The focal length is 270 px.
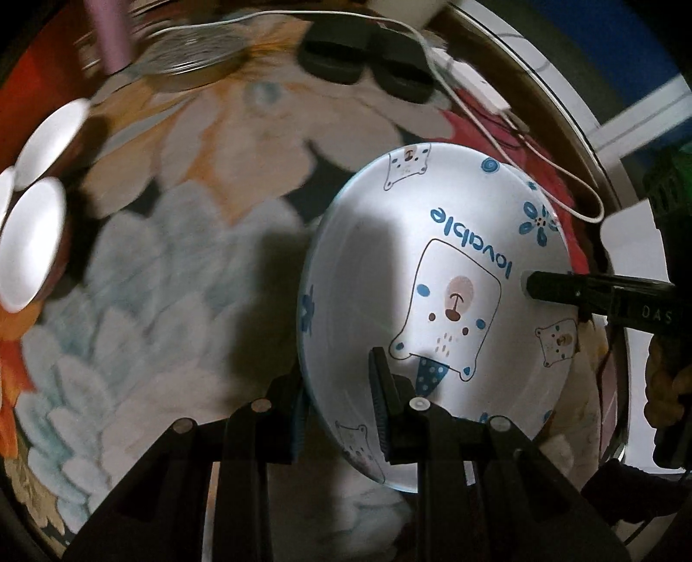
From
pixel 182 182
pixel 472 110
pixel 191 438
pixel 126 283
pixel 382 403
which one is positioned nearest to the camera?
pixel 191 438

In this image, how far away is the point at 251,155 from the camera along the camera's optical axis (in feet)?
0.67

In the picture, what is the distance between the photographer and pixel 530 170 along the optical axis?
0.36 m

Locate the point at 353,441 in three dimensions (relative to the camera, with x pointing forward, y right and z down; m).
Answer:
(0.094, 0.003, 0.061)

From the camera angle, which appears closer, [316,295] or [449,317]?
[316,295]

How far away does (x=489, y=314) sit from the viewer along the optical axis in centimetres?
14.3

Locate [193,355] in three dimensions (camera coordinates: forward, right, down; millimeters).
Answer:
(162, -106, 47)

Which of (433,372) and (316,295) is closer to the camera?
(316,295)

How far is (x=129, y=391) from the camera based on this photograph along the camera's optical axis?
0.14 m

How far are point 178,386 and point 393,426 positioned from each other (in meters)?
0.16

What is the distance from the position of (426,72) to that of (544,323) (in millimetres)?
350

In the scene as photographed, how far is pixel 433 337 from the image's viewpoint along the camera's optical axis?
0.13 m

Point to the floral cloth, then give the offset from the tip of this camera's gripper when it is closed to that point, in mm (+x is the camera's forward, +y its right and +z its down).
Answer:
(182,242), offset (43, -123, -70)

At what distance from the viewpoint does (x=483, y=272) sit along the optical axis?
0.14 meters

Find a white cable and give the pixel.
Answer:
(483, 129)

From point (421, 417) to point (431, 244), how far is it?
0.308 ft

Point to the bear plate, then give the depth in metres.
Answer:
[437,277], 0.137 metres

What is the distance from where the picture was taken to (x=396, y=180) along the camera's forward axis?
119 millimetres

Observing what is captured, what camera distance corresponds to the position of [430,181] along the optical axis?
0.13 m

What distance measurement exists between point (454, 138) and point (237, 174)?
0.909ft
